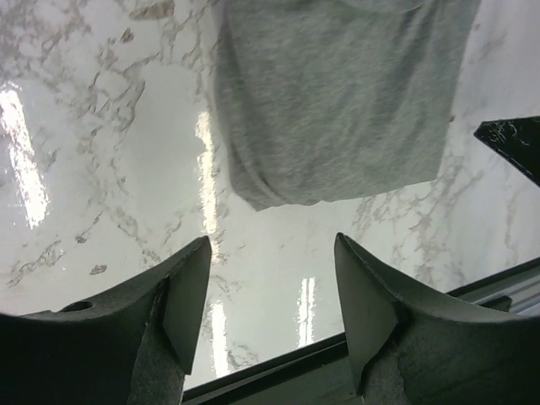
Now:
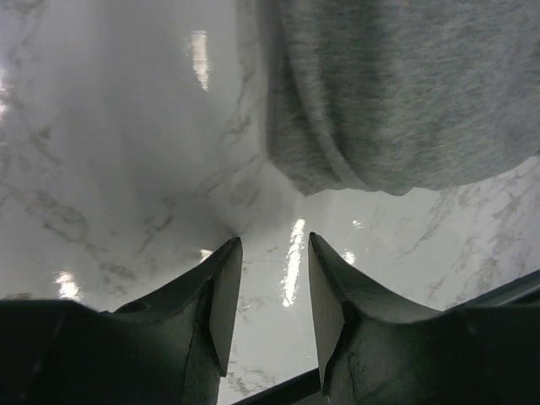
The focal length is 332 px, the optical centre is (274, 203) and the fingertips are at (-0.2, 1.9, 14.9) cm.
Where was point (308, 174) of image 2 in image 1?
[253, 196]
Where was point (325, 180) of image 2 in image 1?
[264, 199]
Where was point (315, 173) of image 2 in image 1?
[257, 195]
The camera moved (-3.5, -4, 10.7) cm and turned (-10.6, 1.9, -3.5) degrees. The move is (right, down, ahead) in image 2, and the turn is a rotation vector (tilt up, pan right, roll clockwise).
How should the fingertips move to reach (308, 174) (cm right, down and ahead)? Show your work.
Same point in image 1: (253, 196)
Lens distortion: small
With the camera's turn undone = (253, 196) rotated by (10.6, -1.9, 3.5) degrees = (244, 132)
Parallax in x = 244 − 308 = -64 px
Pixels from centre = 244 − 274 = -30 px
Depth = (focal length × move right − pixels from centre × move ahead) / parallax = (332 × (-3.5) − (-30) × 10.7) / (-64) = (-1162 − (-321)) / (-64) = -841 / (-64) = 13.1 cm
Right of the camera = (x − centre x) × depth / focal length = (308 − 274) × 13.1 / 332 = 1.3 cm
Down from the camera = (y − centre y) × depth / focal length = (174 − 203) × 13.1 / 332 = -1.1 cm
From the fingertips = (right, down, depth) − fingertips = (1.3, -1.1, 13.1) − (-0.2, 1.9, 14.9) = (1.5, -3.0, -1.8) cm
If I closed now, would that point be between the fingertips? no
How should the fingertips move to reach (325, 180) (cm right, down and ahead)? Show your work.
Same point in image 1: (264, 199)
Lens distortion: small
With the camera's turn undone = (264, 199) rotated by (10.6, -1.9, 3.5) degrees = (255, 136)
Parallax in x = 255 − 325 = -70 px
Pixels from centre = 255 − 274 = -19 px
Depth = (focal length × move right − pixels from centre × move ahead) / parallax = (332 × (-3.5) − (-19) × 10.7) / (-70) = (-1162 − (-203.3)) / (-70) = -958.7 / (-70) = 13.7 cm
Right of the camera = (x − centre x) × depth / focal length = (325 − 274) × 13.7 / 332 = 2.1 cm
Down from the camera = (y − centre y) × depth / focal length = (180 − 203) × 13.7 / 332 = -0.9 cm
From the fingertips = (right, down, depth) − fingertips = (2.1, -0.9, 13.7) − (-0.2, 1.9, 14.9) = (2.3, -2.8, -1.2) cm
If I closed now, would that point be between the fingertips? no
